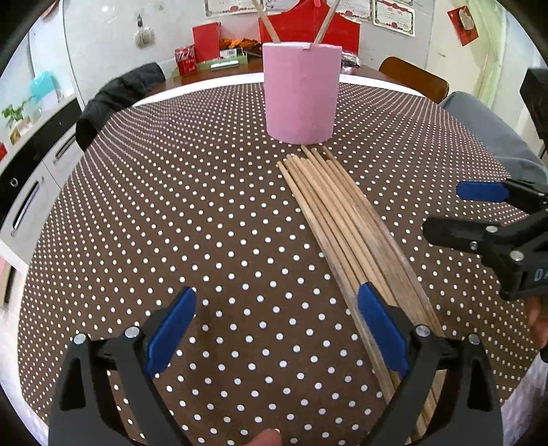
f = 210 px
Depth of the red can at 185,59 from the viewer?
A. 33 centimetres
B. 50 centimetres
B
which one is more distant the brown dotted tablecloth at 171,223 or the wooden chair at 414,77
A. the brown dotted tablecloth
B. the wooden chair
B
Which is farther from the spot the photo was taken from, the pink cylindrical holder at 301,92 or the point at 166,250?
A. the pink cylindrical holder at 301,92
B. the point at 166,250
A
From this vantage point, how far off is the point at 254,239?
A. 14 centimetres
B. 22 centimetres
A
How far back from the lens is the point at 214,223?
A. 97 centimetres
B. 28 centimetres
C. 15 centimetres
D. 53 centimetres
C
